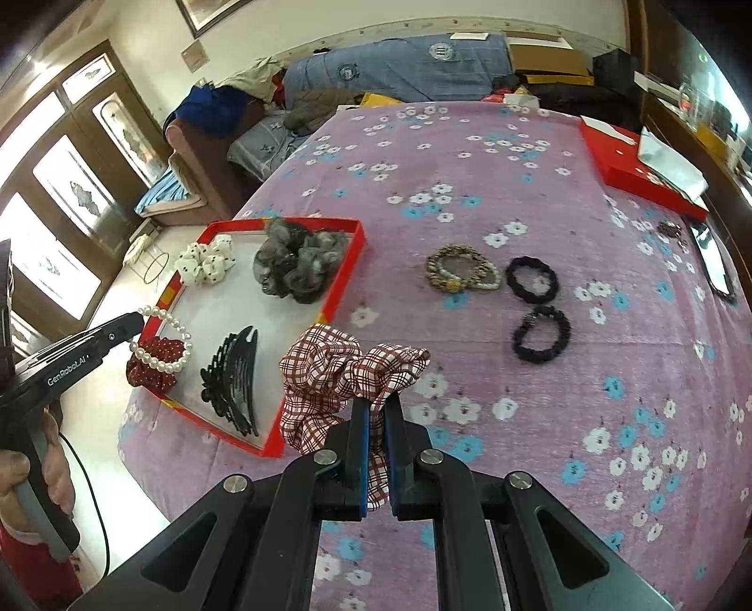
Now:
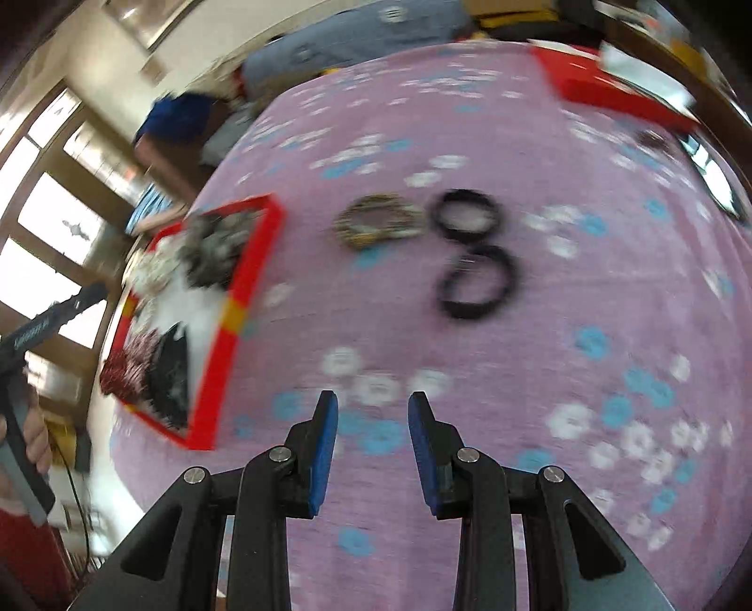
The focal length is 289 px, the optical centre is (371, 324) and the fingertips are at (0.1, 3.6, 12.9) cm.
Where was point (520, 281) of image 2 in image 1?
[569, 338]
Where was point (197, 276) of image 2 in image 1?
[274, 283]
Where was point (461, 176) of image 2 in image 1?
[524, 243]
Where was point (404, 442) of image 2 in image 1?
[481, 453]
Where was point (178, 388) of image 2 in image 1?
[242, 391]
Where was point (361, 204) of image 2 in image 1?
[449, 253]
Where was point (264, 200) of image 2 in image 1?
[353, 225]
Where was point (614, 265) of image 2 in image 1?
[632, 332]
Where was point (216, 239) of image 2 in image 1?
[311, 254]
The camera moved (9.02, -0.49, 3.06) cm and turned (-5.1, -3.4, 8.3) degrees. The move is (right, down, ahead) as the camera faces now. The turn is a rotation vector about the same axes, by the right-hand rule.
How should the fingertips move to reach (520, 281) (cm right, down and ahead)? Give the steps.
In image 1: (569, 338)
Lens distortion: too large to triangulate
Depth by eye ~ 17.7 cm
Right of the camera ~ 10.2 cm
Down from the camera ~ -2.9 cm
From the fingertips = (right, down, depth) - fingertips = (10.2, -2.9, 17.7) - (0.1, 3.6, 12.9) = (10.1, -6.5, 4.8) cm
Between the fingers? no
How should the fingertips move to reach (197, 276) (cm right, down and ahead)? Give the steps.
In image 1: (274, 283)
Lens distortion: too large to triangulate
Depth by eye ~ 25.3 cm
Right of the camera ~ -17.7 cm
Down from the camera ~ -4.8 cm
From the fingertips = (right, down, depth) - fingertips = (-17.7, -4.8, 25.3) - (0.1, 3.6, 12.9) = (-17.8, -8.4, 12.4) cm
Between the fingers? no
